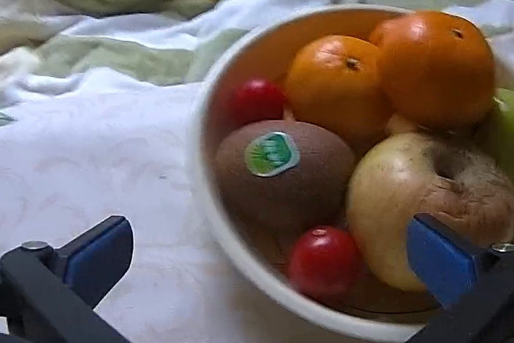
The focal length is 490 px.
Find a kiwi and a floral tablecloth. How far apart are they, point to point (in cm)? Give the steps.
Kiwi: at (282, 170), depth: about 20.1 cm
Floral tablecloth: at (38, 178), depth: about 24.4 cm
Difference across the image: about 13.1 cm
Depth difference = 24.4 - 20.1 = 4.3 cm
Straight-line distance = sqrt(difference across the image^2 + depth difference^2) = sqrt(13.1^2 + 4.3^2) = 13.8 cm
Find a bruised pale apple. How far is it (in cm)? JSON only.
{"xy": [426, 197], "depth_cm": 17.2}
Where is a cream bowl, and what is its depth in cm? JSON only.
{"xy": [197, 158], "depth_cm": 21.8}
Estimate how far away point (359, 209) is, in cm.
18.6
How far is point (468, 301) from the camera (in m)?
0.078
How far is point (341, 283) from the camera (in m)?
0.185
